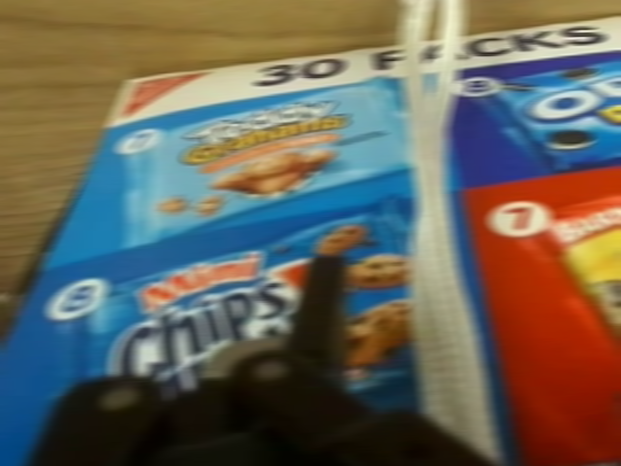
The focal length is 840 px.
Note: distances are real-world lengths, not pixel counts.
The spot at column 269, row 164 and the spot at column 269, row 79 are 0.065 meters apart.
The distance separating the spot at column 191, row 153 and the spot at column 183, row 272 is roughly 0.064 meters.
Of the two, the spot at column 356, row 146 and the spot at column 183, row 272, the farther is the spot at column 356, row 146.
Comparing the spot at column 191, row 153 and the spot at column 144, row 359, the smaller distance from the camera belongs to the spot at column 144, row 359.
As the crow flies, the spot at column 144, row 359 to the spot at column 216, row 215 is 0.054 meters.
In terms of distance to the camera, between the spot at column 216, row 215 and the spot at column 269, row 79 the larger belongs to the spot at column 269, row 79.
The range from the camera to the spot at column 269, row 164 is 0.253 meters.
